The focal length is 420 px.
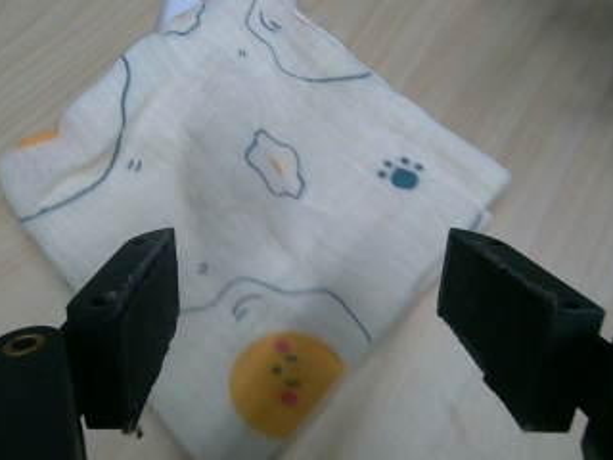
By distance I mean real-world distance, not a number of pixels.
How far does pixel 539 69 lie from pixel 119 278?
0.22m

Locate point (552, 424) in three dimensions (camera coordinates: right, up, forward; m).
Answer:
(0.042, -0.033, 0.074)

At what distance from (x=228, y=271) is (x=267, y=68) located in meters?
0.10

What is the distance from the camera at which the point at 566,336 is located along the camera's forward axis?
0.229 feet

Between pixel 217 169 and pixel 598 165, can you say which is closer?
pixel 217 169

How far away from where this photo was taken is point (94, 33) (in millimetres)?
192

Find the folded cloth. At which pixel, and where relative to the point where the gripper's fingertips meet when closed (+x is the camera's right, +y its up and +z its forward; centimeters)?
(271, 202), offset (-1.5, 1.9, 5.5)

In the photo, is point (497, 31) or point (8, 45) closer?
point (8, 45)

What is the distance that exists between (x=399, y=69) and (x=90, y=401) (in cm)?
19.2

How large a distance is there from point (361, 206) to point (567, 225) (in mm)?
87

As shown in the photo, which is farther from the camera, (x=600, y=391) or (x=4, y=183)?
(x=4, y=183)

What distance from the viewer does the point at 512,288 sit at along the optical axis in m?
0.08

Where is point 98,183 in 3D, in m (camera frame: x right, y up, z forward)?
(-0.085, 0.019, 0.163)

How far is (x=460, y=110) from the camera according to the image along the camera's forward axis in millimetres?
199

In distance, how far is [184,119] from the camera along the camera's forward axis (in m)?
0.18

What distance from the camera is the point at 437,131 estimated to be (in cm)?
19.2

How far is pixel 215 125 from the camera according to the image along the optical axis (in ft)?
0.59

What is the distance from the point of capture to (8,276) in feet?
0.47
